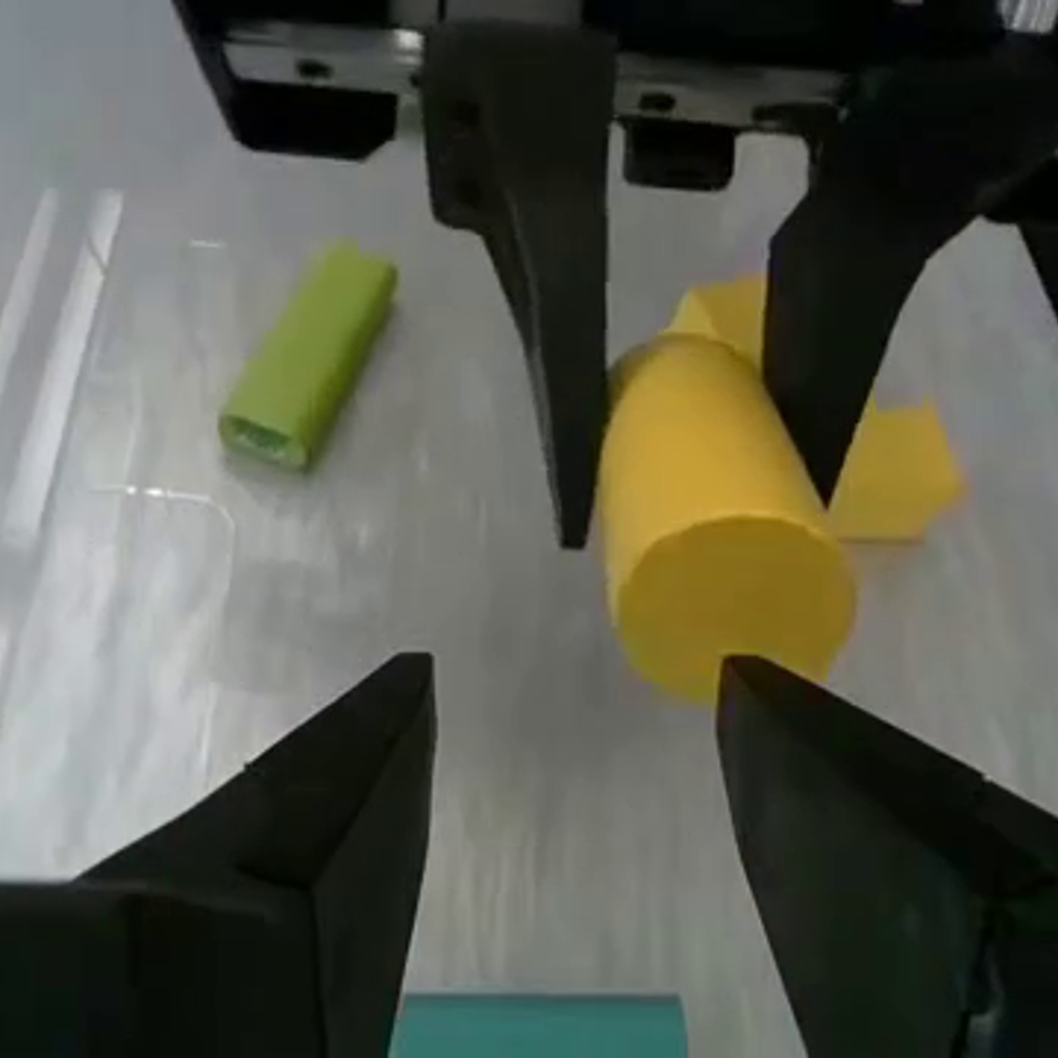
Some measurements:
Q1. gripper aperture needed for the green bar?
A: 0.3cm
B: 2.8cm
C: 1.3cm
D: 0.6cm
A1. B

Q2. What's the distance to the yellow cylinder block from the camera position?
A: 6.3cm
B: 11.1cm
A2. B

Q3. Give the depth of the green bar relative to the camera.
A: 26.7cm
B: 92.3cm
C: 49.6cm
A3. A

